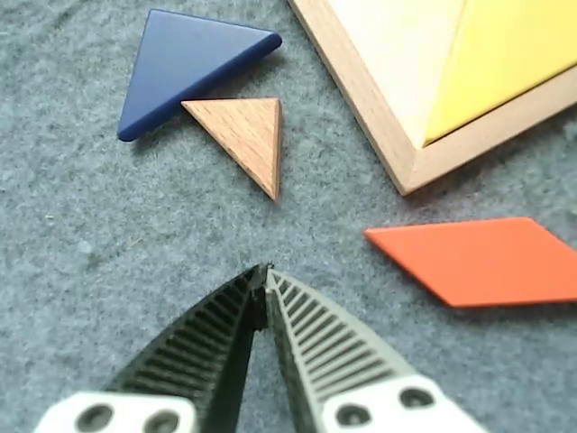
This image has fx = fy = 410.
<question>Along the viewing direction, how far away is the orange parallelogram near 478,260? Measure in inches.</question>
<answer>4.7 in</answer>
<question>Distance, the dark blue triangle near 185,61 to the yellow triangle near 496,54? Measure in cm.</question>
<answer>9.9 cm</answer>
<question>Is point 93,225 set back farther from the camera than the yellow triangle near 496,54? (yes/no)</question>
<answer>yes</answer>
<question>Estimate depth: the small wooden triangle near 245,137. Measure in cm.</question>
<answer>13.3 cm</answer>
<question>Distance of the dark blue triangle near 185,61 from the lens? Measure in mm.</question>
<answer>138 mm</answer>
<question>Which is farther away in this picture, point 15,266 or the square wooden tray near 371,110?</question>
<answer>point 15,266</answer>
